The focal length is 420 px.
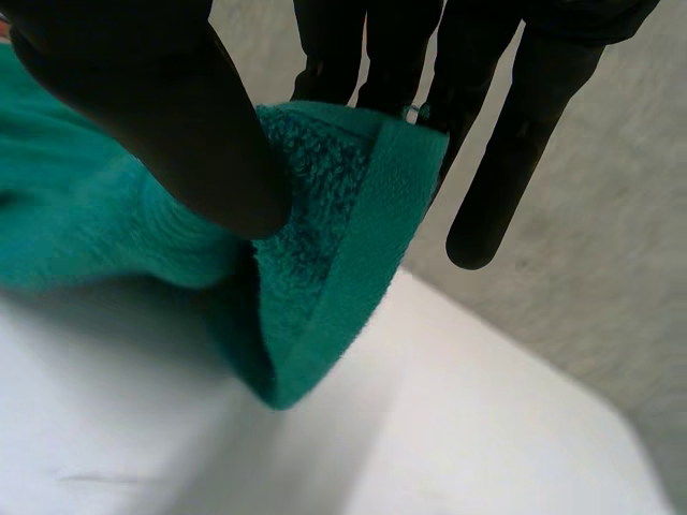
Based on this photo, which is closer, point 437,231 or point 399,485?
point 399,485

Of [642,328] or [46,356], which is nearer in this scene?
[46,356]

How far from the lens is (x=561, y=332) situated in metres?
0.600

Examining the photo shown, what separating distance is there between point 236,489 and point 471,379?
30.7 centimetres

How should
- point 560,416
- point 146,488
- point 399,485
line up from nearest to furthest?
point 146,488 → point 399,485 → point 560,416

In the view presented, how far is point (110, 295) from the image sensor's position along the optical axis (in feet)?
0.952

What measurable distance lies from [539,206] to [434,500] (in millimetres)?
419

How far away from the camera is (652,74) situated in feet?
1.619

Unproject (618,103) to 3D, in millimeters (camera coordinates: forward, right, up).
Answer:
(512, 341, 184)

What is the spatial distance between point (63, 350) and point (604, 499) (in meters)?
0.477

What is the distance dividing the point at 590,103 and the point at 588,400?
38.7cm

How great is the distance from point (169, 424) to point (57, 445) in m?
0.055

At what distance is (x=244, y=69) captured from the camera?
0.679 meters

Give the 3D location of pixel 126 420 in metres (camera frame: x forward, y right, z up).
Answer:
(0.229, -0.117, -0.091)

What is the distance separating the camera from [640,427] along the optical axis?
59.9 centimetres

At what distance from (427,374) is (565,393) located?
0.241m

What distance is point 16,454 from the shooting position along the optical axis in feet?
0.621

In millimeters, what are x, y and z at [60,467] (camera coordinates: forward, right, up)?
(194, -129, -99)

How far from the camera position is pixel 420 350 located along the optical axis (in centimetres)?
46.1

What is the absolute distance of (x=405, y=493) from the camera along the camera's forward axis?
0.928ft

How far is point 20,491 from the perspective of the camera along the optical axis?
0.178 m

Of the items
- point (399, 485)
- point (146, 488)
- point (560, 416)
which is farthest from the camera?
point (560, 416)

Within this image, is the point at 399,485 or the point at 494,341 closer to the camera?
the point at 399,485
